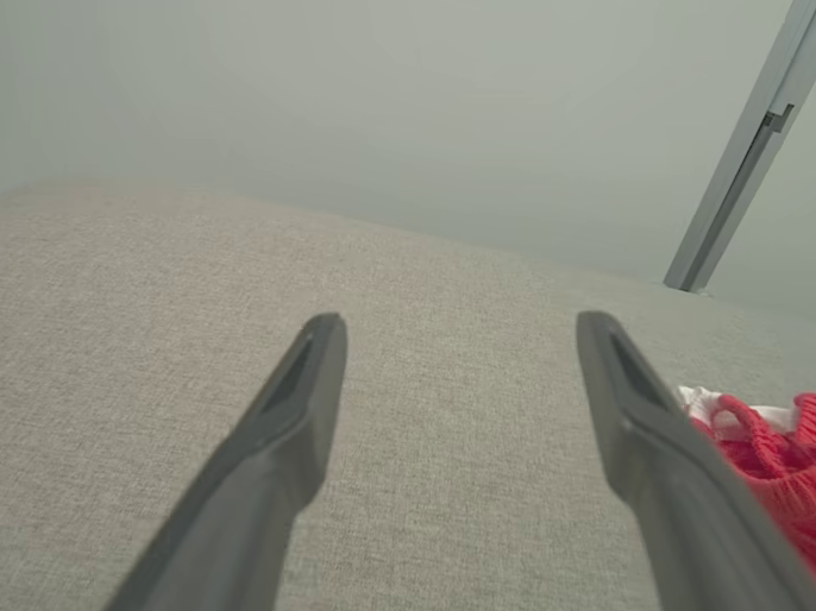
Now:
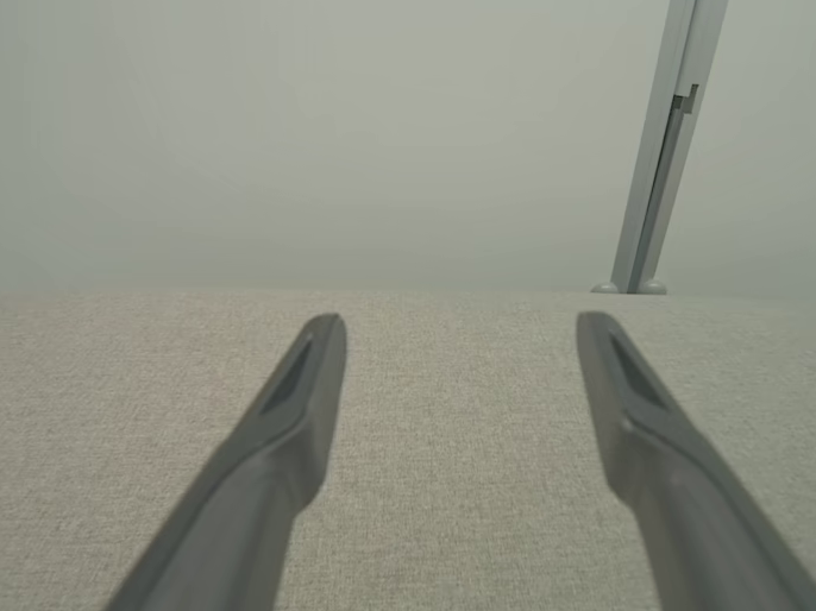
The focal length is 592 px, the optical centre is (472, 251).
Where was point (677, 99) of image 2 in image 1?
[769, 116]
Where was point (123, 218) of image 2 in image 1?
[213, 128]
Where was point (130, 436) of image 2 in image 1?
[242, 323]
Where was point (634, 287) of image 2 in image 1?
[682, 292]
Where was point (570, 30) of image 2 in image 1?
[680, 27]
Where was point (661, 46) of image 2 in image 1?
[765, 60]
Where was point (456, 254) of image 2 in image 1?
[518, 226]
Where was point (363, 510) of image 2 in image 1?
[458, 430]
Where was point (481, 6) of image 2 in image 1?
out of view
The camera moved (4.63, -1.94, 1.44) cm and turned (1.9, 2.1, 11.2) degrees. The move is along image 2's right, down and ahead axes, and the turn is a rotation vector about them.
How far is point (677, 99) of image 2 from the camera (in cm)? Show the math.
Match in image 1: (769, 116)
Lens distortion: small
With the camera's turn undone = (769, 116) rotated by (-1.9, -2.1, -11.2) degrees = (711, 87)
Parallax in x = 711 - 677 = 34 px
Pixels from centre = 711 - 472 = 239 px
Depth = (focal length * move right - pixels from centre * move ahead) / parallax = (592 * 4.63 - 239 * 1.44) / 34 = (2740.96 - 344.16) / 34 = 2396.8 / 34 = 70.5 cm
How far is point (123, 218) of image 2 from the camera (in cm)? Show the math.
Match in image 1: (213, 128)
Lens distortion: small
With the camera's turn undone = (213, 128) rotated by (-1.9, -2.1, -11.2) degrees = (171, 202)
Parallax in x = 171 - 123 = 48 px
Pixels from centre = 171 - 472 = -301 px
Depth = (focal length * move right - pixels from centre * move ahead) / parallax = (592 * 4.63 - (-301) * 1.44) / 48 = (2740.96 - (-433.44)) / 48 = 3174.4 / 48 = 66.1 cm
